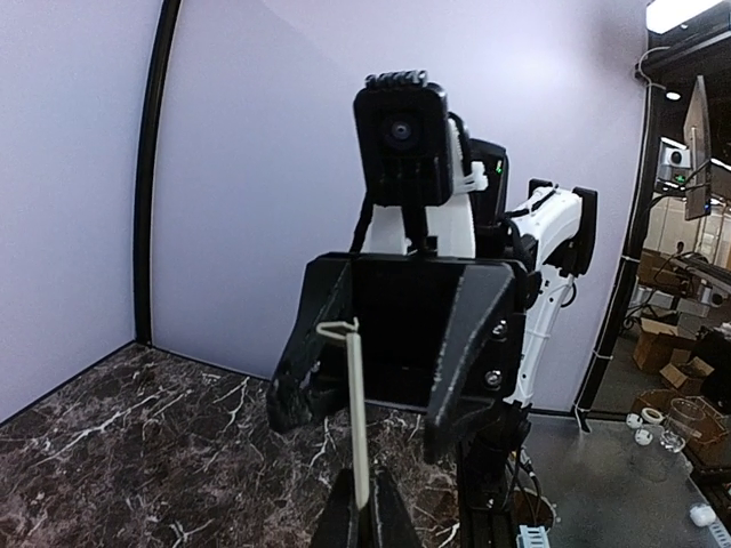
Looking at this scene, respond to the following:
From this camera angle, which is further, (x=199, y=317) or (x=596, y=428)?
(x=199, y=317)

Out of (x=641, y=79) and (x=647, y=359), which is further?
(x=647, y=359)

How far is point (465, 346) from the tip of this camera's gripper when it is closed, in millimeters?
47

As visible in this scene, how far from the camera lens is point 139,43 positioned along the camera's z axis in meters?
0.639

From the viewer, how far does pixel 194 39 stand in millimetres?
693

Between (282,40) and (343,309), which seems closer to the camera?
(343,309)

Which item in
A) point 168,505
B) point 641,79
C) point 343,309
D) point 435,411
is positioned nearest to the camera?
point 435,411

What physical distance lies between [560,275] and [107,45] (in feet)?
2.830

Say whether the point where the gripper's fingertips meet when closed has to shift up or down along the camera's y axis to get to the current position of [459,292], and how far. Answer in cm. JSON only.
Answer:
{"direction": "up", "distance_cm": 4.8}

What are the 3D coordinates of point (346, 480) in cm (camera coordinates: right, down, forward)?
(-0.2, 4.8, 8.3)

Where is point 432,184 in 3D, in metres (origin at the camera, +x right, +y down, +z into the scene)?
(0.029, -0.035, 0.144)

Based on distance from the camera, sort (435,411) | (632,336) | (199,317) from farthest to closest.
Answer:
1. (632,336)
2. (199,317)
3. (435,411)

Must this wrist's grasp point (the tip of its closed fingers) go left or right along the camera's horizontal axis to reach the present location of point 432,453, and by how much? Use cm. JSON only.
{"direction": "right", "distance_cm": 1.7}

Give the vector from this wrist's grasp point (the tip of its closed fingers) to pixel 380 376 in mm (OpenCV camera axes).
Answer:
(9, -9, 79)

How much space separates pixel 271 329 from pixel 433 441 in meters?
0.747

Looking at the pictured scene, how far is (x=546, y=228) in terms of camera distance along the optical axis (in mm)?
353

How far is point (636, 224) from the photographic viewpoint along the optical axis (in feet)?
2.001

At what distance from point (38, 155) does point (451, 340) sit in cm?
69.6

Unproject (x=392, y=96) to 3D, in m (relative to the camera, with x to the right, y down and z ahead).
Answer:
(0.013, -0.066, 0.134)

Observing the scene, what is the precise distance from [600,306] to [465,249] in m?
0.666

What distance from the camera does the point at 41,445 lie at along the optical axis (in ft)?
1.360

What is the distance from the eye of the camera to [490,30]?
1.954 feet

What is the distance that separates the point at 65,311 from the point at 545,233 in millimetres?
785

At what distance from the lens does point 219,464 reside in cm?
49.8

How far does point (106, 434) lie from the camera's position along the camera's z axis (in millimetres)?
490

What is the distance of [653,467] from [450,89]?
816 mm

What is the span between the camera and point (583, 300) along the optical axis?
68.0 centimetres
